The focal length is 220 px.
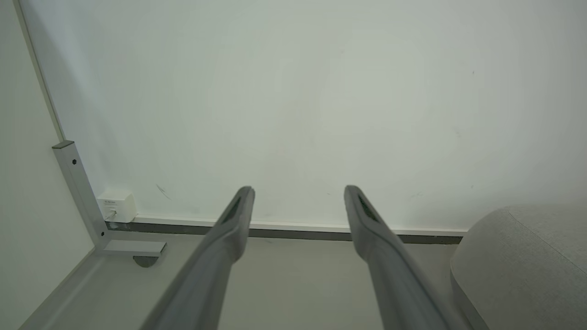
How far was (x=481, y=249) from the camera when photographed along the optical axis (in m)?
0.514

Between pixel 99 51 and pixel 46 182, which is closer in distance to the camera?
pixel 46 182

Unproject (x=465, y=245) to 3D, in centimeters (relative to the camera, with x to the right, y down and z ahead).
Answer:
(44.3, 18.6, 56.7)

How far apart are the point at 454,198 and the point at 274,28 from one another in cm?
77.4

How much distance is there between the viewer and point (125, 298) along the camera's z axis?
57.3cm

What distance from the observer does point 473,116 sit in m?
0.630

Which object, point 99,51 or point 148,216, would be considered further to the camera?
point 148,216

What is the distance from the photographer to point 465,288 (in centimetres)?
54.5

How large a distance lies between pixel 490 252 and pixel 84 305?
3.281ft

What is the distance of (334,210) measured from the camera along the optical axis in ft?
2.529

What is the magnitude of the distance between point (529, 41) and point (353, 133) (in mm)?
506

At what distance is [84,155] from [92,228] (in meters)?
0.237

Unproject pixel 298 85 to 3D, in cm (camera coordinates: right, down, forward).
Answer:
(1.1, -23.4, 58.4)

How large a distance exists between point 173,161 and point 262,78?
36.7cm

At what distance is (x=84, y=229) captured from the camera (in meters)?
0.570

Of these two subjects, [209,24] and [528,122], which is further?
[528,122]

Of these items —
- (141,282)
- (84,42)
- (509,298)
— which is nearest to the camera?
(509,298)

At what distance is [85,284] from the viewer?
0.589 meters

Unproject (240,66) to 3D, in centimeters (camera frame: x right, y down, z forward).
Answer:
(-13.7, -27.3, 56.1)

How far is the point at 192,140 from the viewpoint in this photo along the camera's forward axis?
2.120ft

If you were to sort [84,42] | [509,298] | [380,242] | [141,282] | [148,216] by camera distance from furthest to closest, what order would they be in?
1. [148,216]
2. [141,282]
3. [84,42]
4. [509,298]
5. [380,242]

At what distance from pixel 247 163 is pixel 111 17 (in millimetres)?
484

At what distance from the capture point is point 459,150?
2.226 feet
